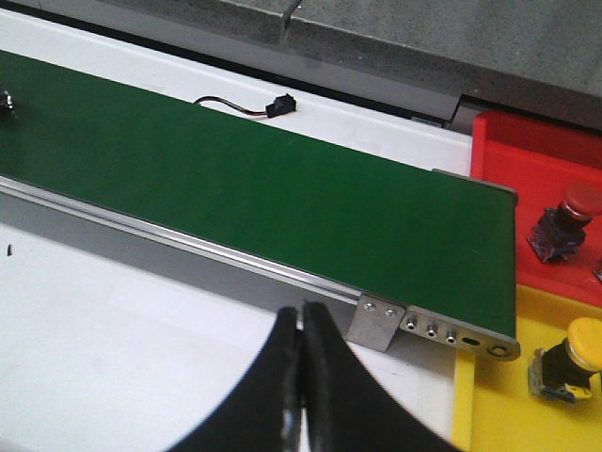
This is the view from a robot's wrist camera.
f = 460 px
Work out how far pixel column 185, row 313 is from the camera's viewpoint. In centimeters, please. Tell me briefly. Relative to the camera, pixel column 185, row 313 sits at a depth of 38.5 centimeters.
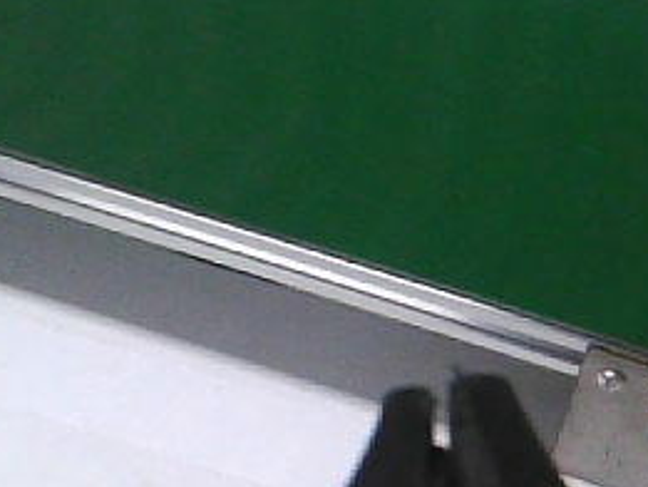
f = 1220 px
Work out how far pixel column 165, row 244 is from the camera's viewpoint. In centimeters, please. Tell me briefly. Relative to the camera, pixel column 165, row 244 sits at a depth of 36.2 centimeters.
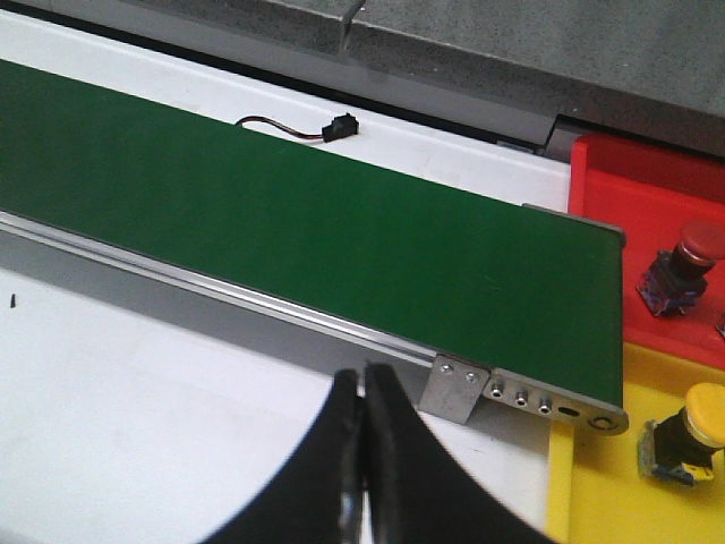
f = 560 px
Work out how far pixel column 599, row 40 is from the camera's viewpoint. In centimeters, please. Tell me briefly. Relative to the camera, pixel column 599, row 40 sits at a depth of 56.3 centimeters.
